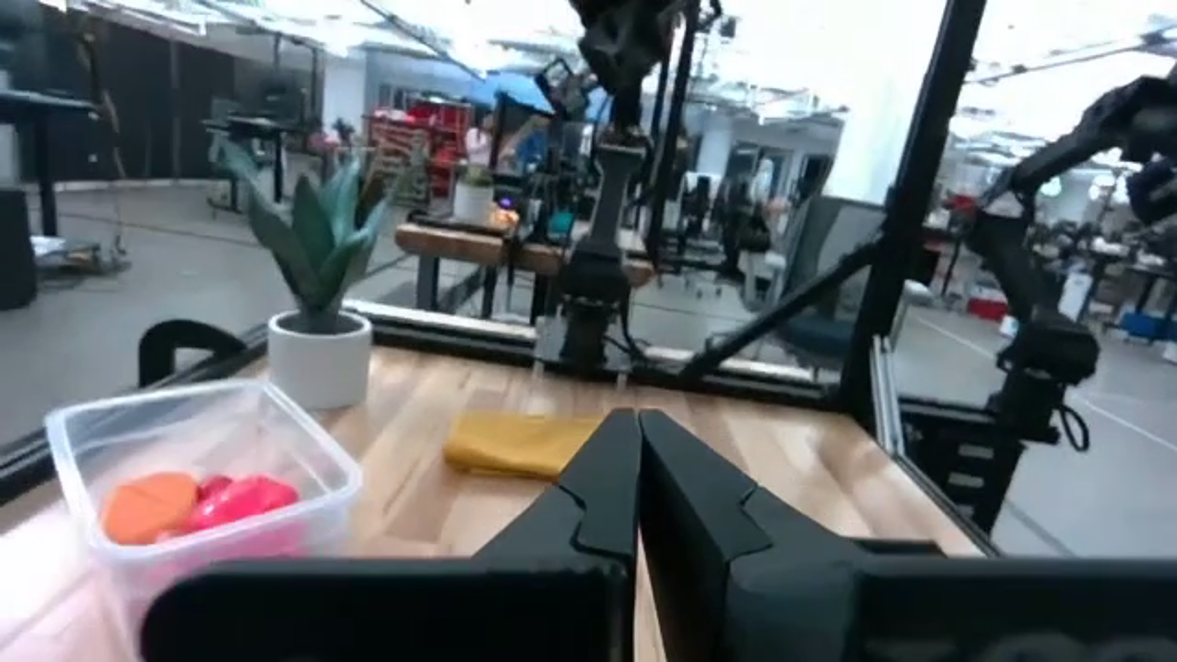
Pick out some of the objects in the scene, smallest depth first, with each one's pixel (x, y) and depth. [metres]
red toy food: [249, 495], 0.315 m
wooden workbench: [52, 609], 0.315 m
orange toy food: [137, 512], 0.344 m
clear plastic container: [230, 427], 0.418 m
yellow cloth: [479, 442], 0.536 m
potted green plant: [319, 352], 0.564 m
wooden workbench: [444, 243], 1.877 m
potted green plant: [473, 190], 2.284 m
office chair: [821, 230], 3.342 m
black desk: [35, 109], 3.470 m
black desk: [238, 127], 5.235 m

